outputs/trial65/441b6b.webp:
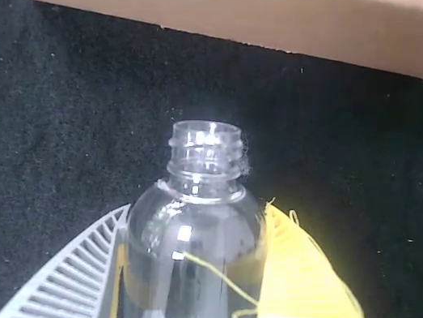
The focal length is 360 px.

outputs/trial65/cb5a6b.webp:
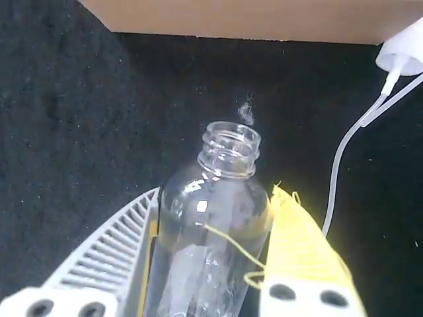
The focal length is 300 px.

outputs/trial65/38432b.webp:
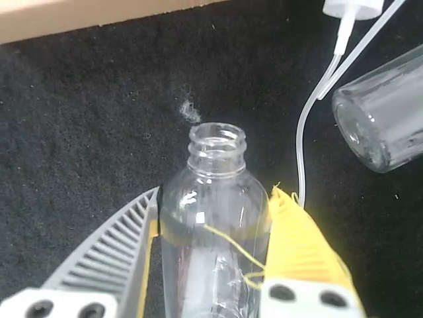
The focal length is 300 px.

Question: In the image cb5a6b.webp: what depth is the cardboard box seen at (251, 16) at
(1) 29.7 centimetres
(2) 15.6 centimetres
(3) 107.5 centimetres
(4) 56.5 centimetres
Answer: 2

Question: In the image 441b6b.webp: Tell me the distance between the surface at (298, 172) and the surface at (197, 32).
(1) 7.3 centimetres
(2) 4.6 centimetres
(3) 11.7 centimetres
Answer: 1

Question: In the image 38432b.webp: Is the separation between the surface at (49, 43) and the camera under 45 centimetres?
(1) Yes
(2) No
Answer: 1

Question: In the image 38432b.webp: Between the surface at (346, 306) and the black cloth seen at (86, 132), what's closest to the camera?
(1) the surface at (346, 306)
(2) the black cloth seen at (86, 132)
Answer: 1

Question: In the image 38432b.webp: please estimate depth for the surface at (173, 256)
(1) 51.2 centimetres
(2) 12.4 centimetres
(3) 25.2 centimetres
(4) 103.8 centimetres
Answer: 2

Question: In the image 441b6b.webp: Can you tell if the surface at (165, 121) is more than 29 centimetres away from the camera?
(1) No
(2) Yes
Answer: 1

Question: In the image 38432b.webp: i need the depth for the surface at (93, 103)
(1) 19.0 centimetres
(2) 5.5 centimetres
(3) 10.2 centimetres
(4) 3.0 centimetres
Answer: 1

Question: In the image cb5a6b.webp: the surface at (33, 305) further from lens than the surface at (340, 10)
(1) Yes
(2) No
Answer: 2

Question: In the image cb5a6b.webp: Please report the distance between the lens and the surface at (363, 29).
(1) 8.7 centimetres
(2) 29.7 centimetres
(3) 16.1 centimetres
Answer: 3

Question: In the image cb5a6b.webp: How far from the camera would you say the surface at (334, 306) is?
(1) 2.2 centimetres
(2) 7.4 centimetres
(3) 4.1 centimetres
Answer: 2

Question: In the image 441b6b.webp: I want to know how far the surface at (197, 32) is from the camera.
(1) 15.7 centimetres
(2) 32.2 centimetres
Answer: 1

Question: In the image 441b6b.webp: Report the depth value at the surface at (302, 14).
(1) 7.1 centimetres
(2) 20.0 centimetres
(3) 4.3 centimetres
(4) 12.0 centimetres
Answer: 4

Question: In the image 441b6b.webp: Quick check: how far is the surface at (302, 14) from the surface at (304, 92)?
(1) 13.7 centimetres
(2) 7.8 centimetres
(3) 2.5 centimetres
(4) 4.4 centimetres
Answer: 4

